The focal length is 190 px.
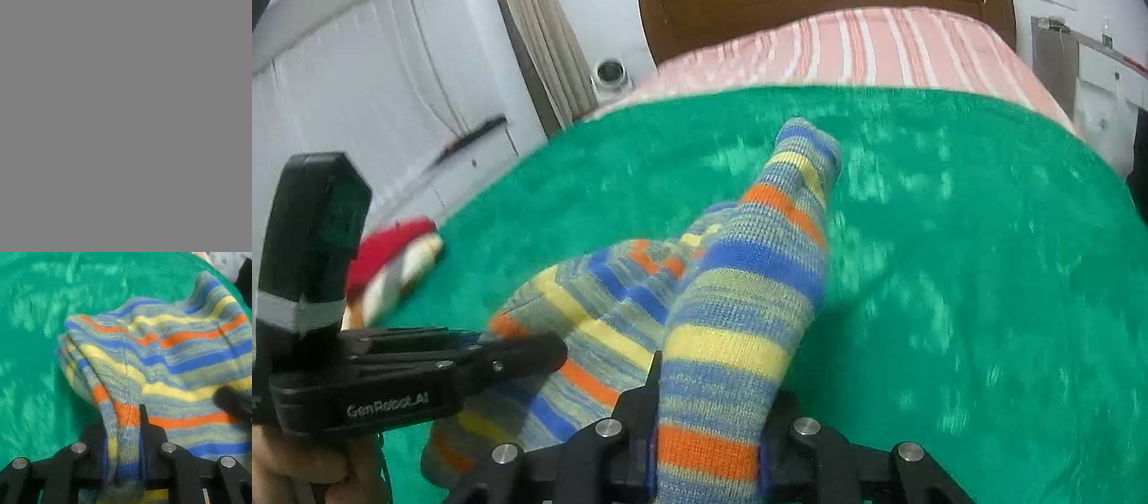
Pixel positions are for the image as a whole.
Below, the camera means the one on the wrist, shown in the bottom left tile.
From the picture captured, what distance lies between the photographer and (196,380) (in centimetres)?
13.0

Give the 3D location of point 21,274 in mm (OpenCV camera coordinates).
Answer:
(-219, -212, 322)

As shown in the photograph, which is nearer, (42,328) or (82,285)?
(42,328)

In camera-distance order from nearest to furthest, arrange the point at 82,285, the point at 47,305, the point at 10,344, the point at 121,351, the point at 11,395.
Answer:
the point at 121,351 < the point at 11,395 < the point at 10,344 < the point at 47,305 < the point at 82,285

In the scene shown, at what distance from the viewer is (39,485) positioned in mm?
61

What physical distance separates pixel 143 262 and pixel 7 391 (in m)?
0.53

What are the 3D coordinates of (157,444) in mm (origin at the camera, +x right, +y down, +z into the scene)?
(13, 28, 79)

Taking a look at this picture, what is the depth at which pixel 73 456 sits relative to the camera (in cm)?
6.7

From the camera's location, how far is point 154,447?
3.03 inches

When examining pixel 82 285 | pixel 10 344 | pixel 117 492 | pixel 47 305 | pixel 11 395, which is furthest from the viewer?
pixel 82 285

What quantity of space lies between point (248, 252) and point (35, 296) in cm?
187.2

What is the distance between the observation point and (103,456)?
74 millimetres

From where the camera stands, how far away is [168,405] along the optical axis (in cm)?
12.4

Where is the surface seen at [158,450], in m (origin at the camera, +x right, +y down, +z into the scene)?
(0.013, 0.029, 0.074)

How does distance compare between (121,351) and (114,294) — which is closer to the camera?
(121,351)

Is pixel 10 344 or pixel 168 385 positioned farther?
pixel 10 344

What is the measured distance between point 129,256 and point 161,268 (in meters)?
0.11

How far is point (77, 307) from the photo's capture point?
30.7cm

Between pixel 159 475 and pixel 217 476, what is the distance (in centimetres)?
2.3

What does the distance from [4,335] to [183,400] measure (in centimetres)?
24.6

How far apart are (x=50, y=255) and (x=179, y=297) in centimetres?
34.8

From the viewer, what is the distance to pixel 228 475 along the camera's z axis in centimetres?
5.8

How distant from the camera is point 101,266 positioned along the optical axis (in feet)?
1.39
